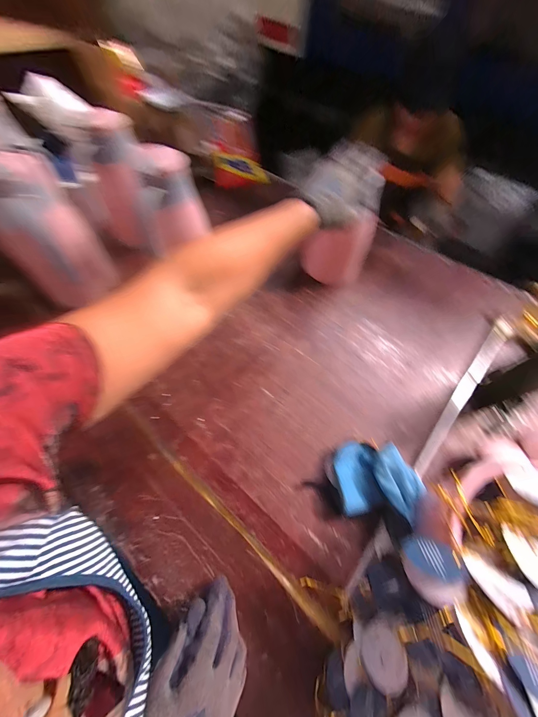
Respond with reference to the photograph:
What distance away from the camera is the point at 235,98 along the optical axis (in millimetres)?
1634

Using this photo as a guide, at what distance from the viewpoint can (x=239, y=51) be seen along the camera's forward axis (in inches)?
55.34

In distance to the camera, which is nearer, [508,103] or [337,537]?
[337,537]

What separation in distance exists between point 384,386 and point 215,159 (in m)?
0.900

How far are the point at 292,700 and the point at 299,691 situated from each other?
0.038 feet

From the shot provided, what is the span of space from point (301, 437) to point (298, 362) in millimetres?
158

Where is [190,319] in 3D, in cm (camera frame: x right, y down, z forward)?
(-8.3, -4.1, 26.4)

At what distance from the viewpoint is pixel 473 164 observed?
5.242ft

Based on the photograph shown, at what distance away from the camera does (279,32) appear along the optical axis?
1593mm

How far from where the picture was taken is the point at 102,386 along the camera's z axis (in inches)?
8.30

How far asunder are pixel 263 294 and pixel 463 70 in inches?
73.55

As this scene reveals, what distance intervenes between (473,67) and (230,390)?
2.126m

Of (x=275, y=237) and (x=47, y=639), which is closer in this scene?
(x=47, y=639)

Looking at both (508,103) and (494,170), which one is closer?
(508,103)

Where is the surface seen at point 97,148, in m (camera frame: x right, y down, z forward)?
(-0.364, -0.447, 0.534)

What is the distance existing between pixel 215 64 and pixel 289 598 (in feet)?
7.302

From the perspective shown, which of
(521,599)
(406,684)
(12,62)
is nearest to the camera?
(521,599)

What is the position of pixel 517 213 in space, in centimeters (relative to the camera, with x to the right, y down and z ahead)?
(156.1, -91.5, 158.1)

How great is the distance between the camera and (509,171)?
59.92 inches

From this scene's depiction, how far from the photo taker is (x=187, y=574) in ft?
1.130

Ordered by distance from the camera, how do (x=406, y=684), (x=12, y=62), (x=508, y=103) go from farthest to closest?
(x=508, y=103) → (x=12, y=62) → (x=406, y=684)

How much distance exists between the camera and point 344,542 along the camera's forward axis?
36.7 cm

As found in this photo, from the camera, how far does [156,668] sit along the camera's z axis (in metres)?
0.266
